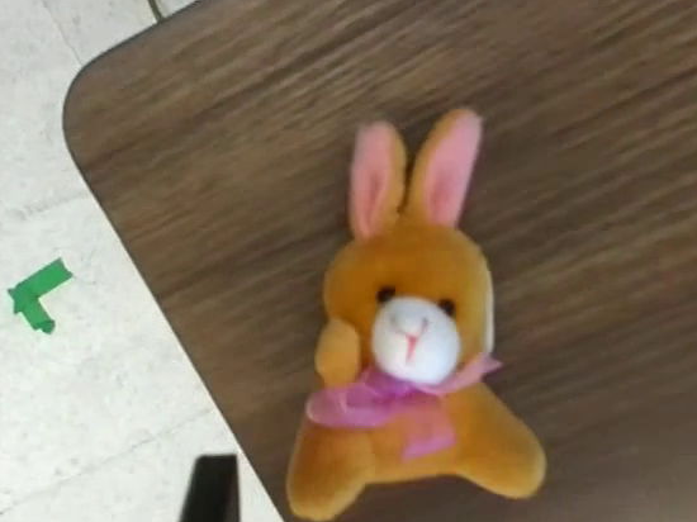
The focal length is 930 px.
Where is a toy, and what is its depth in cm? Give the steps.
Position in the image: (404, 422)
Opposite edges: (375, 124), (416, 477)
Span in pixels = √((416 - 375)² + (477 - 124)²) = 355 px
True span ≈ 7.6 cm
Distance = focal length · true span / span in pixels = 930 · 7.6 / 355 = 19.9 cm
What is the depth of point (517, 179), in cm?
20.0
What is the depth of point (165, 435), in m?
1.044
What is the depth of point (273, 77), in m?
0.198
